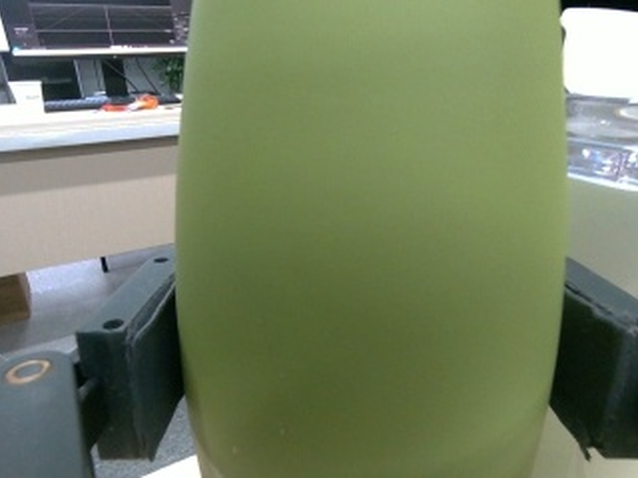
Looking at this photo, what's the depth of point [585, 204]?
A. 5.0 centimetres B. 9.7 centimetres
B.
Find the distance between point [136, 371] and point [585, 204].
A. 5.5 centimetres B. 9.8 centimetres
B.
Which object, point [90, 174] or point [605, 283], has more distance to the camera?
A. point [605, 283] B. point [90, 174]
B.
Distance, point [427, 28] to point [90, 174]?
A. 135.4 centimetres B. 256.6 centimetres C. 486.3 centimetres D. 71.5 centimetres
A.
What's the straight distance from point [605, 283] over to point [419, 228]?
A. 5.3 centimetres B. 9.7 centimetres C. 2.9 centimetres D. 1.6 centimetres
A.
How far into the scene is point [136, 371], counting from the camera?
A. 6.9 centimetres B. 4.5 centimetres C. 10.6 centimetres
A.
